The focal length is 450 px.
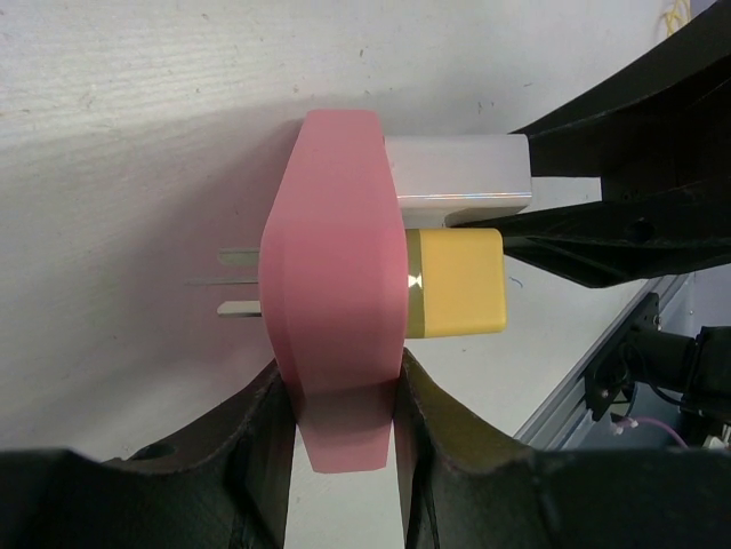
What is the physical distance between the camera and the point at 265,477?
0.303 feet

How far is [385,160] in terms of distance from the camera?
124mm

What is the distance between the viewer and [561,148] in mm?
192

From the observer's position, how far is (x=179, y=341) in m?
0.175

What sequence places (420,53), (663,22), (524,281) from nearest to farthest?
(420,53) → (524,281) → (663,22)

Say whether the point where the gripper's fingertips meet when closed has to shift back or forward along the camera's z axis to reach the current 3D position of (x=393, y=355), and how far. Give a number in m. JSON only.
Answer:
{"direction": "back", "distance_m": 0.043}

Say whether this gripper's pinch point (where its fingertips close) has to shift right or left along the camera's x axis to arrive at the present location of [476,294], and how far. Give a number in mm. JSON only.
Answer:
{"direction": "right", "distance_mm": 46}

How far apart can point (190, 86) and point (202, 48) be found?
0.61 inches

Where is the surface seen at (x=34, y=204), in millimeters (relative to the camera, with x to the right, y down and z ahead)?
(-106, -23, 139)

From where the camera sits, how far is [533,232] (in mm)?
182

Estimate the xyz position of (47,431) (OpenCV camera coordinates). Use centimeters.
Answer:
(-11.0, 5.2, 14.9)

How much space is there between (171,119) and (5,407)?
111mm

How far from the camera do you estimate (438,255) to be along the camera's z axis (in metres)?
0.160

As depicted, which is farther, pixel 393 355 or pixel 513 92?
pixel 513 92

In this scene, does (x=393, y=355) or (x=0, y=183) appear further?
(x=0, y=183)

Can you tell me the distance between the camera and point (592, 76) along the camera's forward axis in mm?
386

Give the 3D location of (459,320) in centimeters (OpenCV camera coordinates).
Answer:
(3.1, 1.5, 16.1)

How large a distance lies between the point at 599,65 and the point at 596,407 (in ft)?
1.118

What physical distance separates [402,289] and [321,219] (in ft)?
0.076

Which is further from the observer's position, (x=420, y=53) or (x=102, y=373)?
(x=420, y=53)

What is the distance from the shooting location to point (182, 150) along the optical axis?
166 mm

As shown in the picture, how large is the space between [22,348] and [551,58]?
0.368m

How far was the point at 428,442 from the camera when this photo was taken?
0.073 m

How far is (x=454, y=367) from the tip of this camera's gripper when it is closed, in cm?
17.3

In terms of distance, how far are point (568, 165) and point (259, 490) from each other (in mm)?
190

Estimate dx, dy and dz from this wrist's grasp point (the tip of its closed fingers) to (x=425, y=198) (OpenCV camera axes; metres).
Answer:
(0.027, -0.054, 0.016)

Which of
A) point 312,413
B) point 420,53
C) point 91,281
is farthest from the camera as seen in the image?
point 420,53
